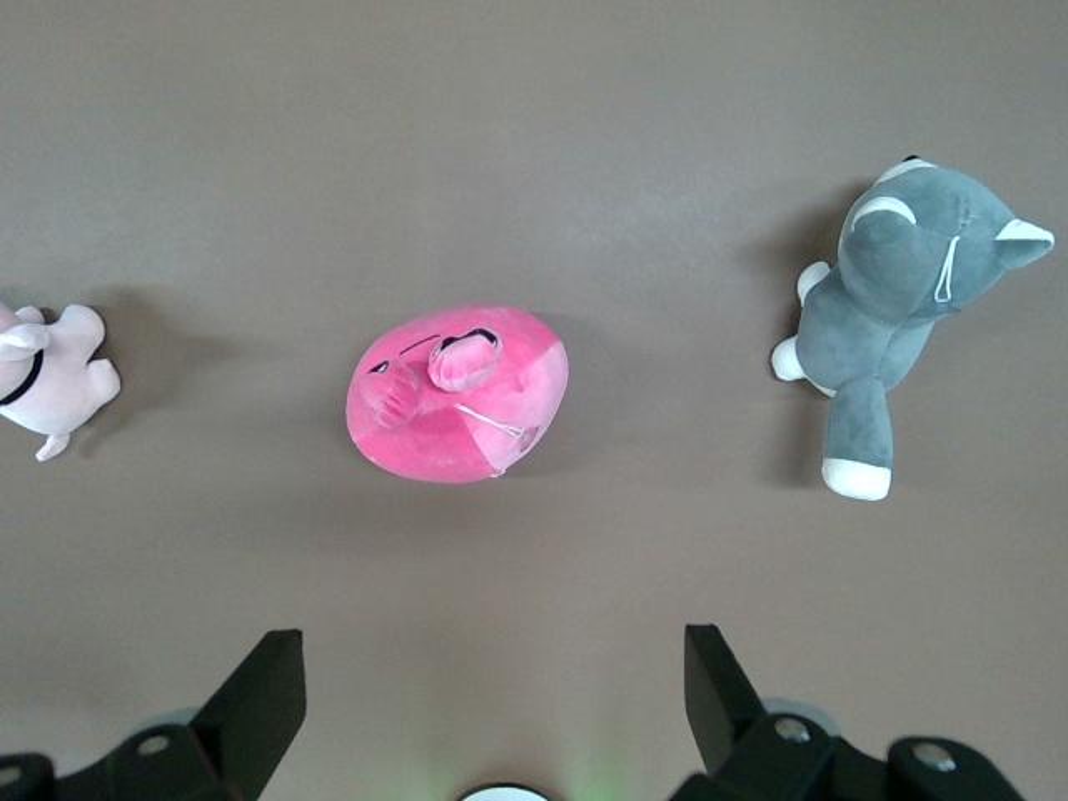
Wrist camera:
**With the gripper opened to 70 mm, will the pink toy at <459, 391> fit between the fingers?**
no

